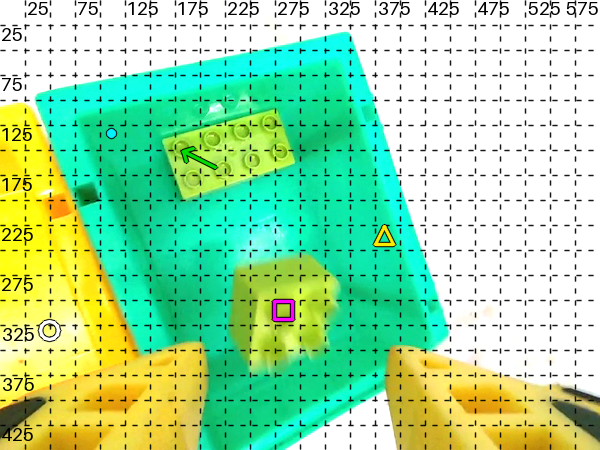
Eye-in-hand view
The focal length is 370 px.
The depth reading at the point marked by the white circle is 18.0 cm.
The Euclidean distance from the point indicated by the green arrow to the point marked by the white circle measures 11.0 cm.
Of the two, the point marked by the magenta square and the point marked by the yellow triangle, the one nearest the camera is the point marked by the magenta square.
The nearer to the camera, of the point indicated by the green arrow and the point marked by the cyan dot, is the point marked by the cyan dot.
